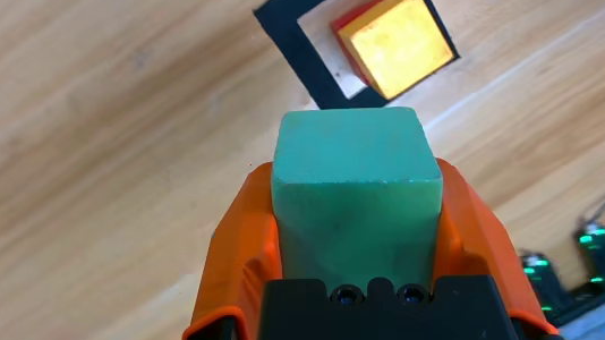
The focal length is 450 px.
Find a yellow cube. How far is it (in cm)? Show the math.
Location: (395, 42)
Edges: (359, 67), (433, 19)
Size in the image = sqrt((433 - 359)^2 + (67 - 19)^2) = 88 px
Physical size: about 4.3 cm
Distance from the camera = focal length * physical size / size in the image = 450 * 4.3 / 88 = 22.0 cm
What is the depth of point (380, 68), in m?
0.223
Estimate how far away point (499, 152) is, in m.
0.332
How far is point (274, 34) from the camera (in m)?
0.290
